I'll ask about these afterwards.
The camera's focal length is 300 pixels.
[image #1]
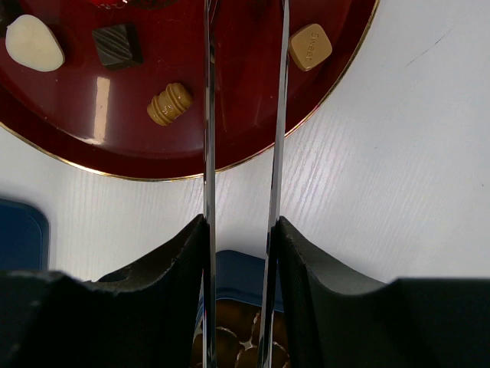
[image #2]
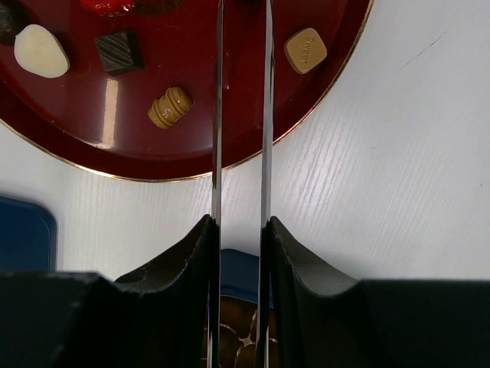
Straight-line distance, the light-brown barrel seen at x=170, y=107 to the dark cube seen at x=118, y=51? 0.049 m
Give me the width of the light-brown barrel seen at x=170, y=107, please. 0.020 m
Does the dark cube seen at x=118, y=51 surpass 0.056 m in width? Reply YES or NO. NO
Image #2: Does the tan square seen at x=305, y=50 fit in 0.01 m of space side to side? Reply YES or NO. NO
